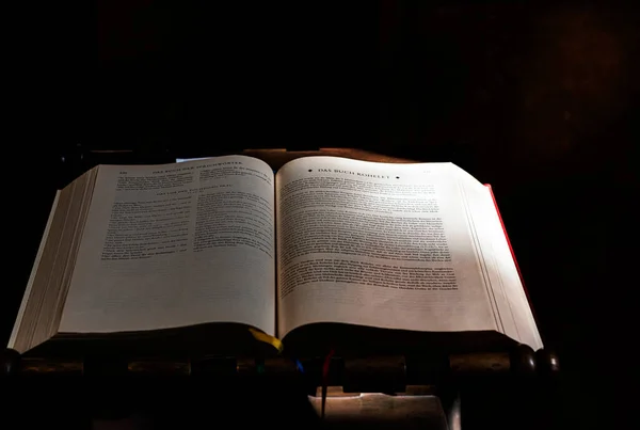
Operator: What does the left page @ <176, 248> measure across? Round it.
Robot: 0.19 m
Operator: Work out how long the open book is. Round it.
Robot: 0.42 m
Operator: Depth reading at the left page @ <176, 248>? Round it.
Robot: 0.89 m
